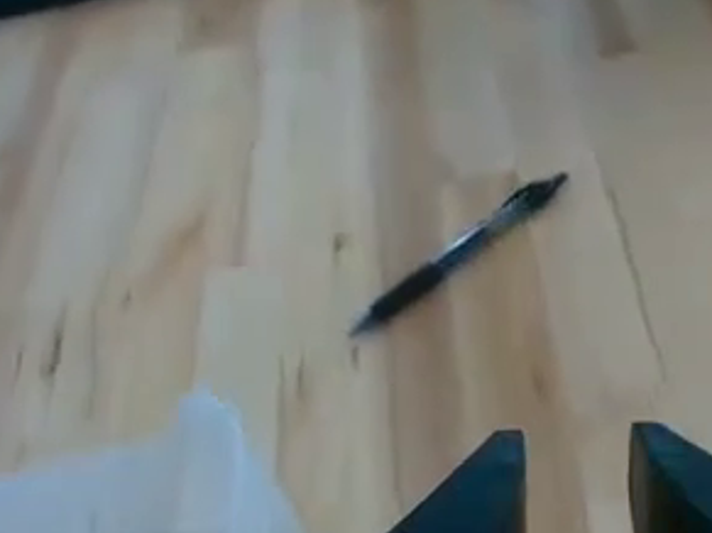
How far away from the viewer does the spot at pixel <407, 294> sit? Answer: roughly 396 millimetres
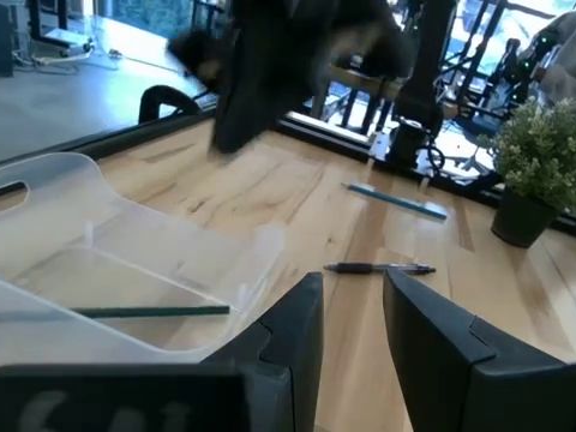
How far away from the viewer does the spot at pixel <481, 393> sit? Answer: roughly 52 millimetres
